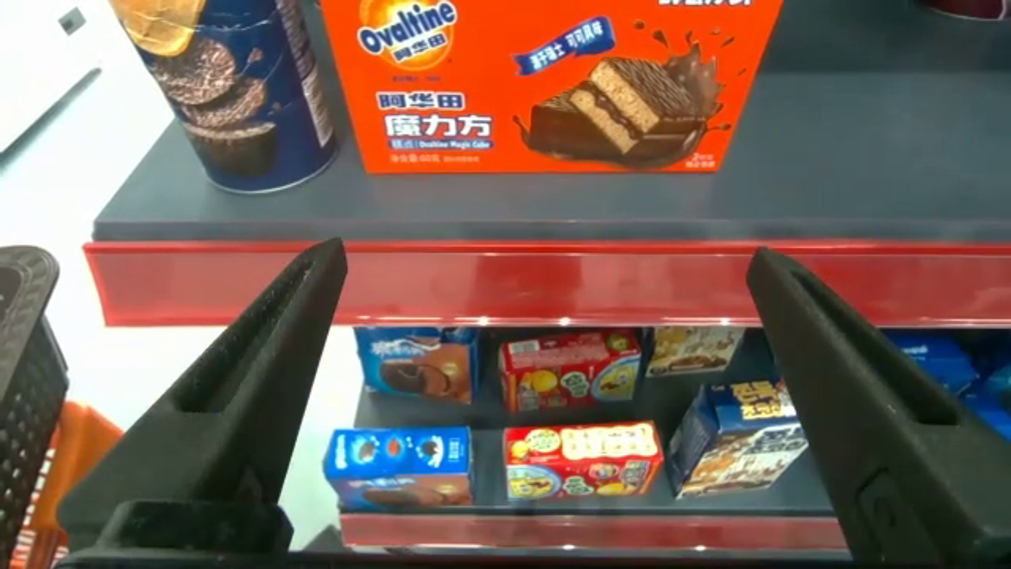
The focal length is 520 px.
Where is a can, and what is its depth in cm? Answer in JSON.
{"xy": [226, 49], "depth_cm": 20.3}
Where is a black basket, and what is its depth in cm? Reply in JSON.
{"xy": [33, 365], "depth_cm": 26.3}
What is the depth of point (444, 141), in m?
0.240
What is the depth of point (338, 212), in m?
0.236
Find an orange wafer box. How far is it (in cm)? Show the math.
Pixel: (525, 86)
Edge pixels: (343, 86), (749, 86)
Size in pixels = 749 - 343 = 406 px
True size ≈ 17.3 cm
Depth = focal length · true size / size in pixels = 520 · 17.3 / 406 = 22.2 cm
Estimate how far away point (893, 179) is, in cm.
24.6
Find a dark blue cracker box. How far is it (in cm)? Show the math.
Pixel: (395, 468)
Edge pixels: (324, 470), (469, 466)
Size in pixels = √((469 - 324)² + (470 - 466)²) = 145 px
True size ≈ 13.6 cm
Depth = focal length · true size / size in pixels = 520 · 13.6 / 145 = 48.8 cm
